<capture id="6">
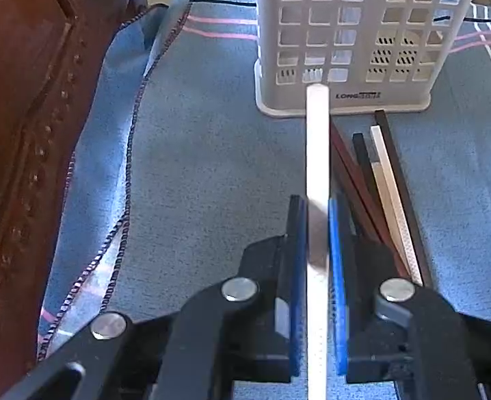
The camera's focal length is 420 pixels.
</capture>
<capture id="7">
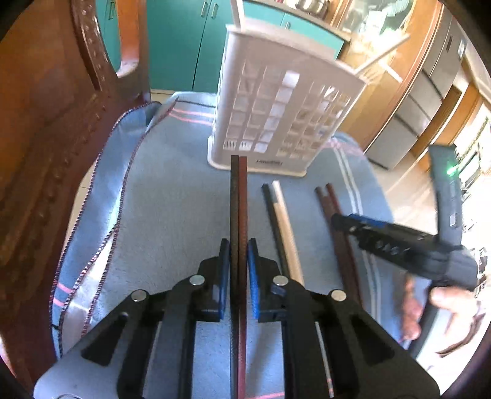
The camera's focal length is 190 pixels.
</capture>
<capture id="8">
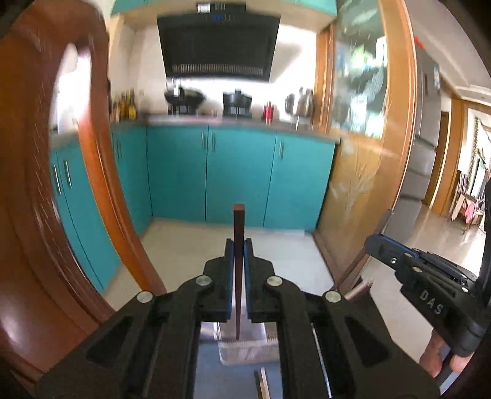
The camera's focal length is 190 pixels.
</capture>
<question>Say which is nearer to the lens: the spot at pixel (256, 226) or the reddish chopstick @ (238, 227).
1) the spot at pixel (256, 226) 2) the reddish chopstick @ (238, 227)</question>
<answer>2)</answer>
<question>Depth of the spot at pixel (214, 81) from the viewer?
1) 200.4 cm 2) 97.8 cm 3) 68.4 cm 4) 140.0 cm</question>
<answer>4)</answer>
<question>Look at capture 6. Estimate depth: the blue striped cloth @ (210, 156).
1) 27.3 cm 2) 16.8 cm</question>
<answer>1)</answer>
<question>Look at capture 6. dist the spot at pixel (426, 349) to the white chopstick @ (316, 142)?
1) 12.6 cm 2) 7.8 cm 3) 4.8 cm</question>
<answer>2)</answer>
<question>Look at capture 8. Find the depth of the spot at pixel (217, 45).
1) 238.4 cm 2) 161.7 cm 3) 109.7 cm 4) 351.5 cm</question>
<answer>3)</answer>
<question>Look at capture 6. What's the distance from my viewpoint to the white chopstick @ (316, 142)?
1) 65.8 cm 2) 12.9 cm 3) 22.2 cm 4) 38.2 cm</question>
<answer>2)</answer>
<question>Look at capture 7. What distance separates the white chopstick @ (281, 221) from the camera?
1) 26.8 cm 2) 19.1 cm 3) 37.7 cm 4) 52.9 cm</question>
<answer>2)</answer>
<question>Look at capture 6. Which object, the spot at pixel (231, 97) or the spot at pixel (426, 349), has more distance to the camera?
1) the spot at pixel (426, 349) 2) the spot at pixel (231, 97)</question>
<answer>2)</answer>
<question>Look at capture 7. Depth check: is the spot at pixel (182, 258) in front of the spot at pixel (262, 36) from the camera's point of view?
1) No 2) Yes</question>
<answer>1)</answer>
